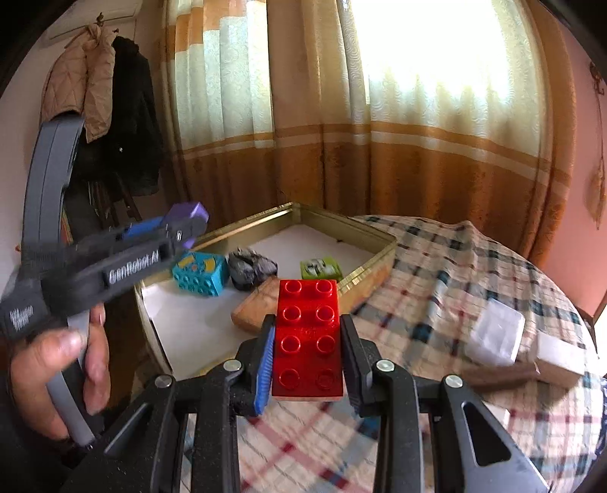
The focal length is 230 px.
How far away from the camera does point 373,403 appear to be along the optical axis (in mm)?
62

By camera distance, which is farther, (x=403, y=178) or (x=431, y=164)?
(x=403, y=178)

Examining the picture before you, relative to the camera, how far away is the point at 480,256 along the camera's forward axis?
299 mm

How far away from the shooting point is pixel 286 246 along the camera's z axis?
35.1 cm

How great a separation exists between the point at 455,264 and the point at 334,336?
28.8 centimetres

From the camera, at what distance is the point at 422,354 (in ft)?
0.616

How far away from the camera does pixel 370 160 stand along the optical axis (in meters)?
0.640

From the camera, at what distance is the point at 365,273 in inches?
9.03

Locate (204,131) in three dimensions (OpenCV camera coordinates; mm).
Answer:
(-539, -694, 1016)

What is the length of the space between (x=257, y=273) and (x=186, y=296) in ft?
0.317

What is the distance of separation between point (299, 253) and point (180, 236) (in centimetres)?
19.8

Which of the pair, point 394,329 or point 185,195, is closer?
point 394,329

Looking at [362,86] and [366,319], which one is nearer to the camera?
[366,319]

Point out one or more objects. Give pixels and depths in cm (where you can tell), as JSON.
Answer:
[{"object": "checked cloth", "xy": [455, 273], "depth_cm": 28.0}, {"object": "tan wooden block", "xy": [256, 307], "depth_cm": 22.2}, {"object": "tray", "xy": [379, 237], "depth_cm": 29.6}, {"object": "teal brick", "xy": [199, 275], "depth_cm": 24.6}, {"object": "red studded brick", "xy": [308, 338], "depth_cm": 10.1}, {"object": "clear plastic box", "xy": [495, 336]}]

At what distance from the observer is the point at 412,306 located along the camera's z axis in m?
0.243

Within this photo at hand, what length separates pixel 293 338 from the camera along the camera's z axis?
99mm

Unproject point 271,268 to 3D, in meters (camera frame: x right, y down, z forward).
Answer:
(-0.040, 0.008, 0.268)

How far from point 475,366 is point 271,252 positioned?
0.298 metres
